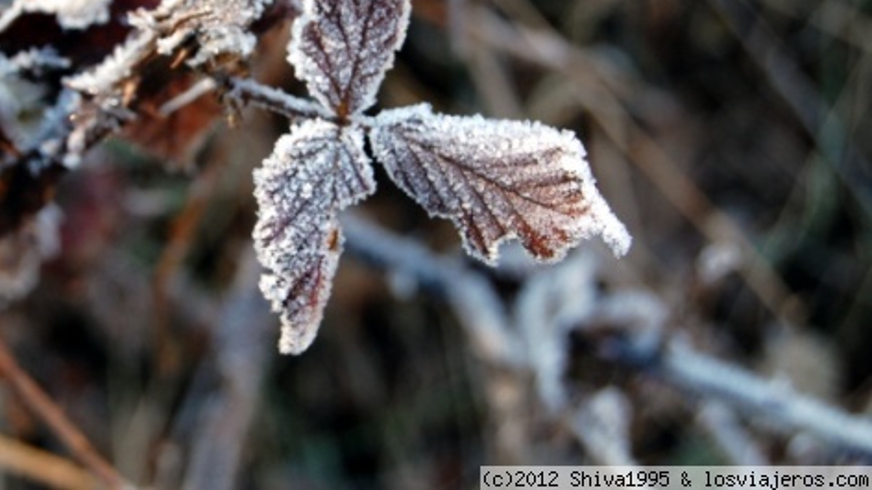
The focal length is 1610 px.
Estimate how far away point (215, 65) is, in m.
0.236
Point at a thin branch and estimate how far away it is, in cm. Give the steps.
Location: (274, 98)
Edge pixels: (220, 82), (337, 121)
Size in pixels = √((337 - 220)² + (121 - 82)²) = 123 px
Actual size ≈ 1.8 cm
Depth = focal length · actual size / size in pixels = 1610 · 1.8 / 123 = 23.6 cm
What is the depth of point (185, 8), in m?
0.235
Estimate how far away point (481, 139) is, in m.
0.226
